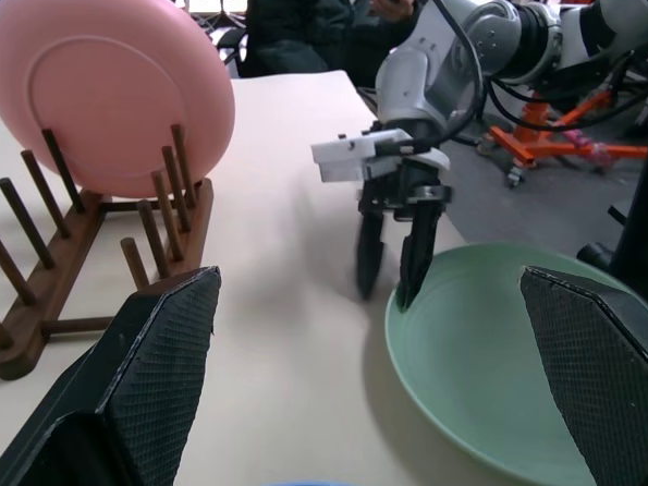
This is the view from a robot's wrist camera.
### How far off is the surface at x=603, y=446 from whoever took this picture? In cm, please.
7.1

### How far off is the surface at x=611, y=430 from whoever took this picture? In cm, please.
6.9

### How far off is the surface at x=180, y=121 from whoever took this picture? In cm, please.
34.5

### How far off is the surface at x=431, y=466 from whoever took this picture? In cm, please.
22.5

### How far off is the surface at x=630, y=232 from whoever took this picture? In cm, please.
40.4

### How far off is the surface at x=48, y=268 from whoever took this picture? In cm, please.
32.0

